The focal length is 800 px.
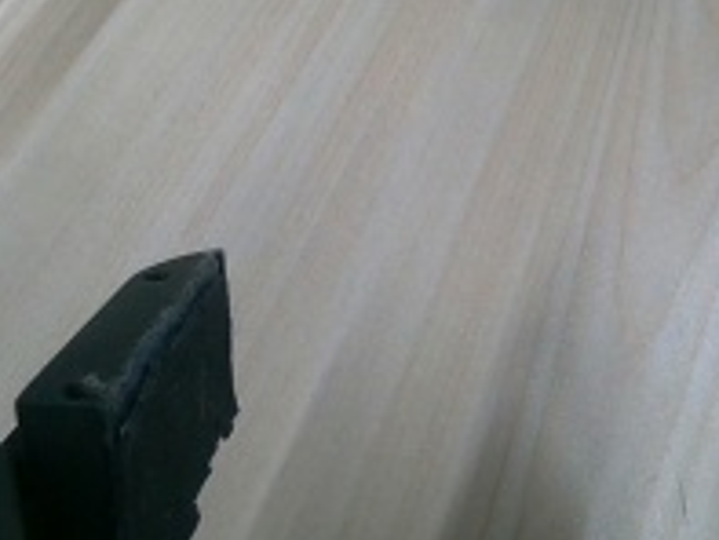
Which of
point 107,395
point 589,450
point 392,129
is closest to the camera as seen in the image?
point 107,395

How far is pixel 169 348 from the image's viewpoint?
0.264 ft

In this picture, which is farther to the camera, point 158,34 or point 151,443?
point 158,34

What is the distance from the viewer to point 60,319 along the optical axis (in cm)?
13.9

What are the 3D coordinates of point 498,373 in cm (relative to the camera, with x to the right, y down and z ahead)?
(2.5, 1.8, 14.0)

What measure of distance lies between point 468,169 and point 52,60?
0.277ft

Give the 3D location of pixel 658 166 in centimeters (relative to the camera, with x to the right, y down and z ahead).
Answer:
(6.2, -2.2, 15.9)

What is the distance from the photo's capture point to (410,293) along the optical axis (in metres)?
0.145

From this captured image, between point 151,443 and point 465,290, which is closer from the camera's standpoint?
point 151,443

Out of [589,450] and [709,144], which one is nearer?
[589,450]

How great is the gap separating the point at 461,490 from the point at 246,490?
0.035m

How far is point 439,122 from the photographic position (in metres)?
0.160

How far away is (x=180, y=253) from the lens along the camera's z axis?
0.146 m

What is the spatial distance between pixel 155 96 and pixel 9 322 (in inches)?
2.00

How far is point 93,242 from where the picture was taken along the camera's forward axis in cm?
14.5

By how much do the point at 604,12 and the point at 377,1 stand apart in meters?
0.051

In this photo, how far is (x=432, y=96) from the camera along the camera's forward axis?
0.532 feet

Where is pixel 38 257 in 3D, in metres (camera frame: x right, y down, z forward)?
(-0.056, -0.002, 0.143)

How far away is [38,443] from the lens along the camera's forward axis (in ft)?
0.231

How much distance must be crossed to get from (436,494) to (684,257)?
6.8cm

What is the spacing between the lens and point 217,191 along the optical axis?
15.1 cm

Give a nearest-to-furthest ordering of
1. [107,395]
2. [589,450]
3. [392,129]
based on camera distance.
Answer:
[107,395], [589,450], [392,129]
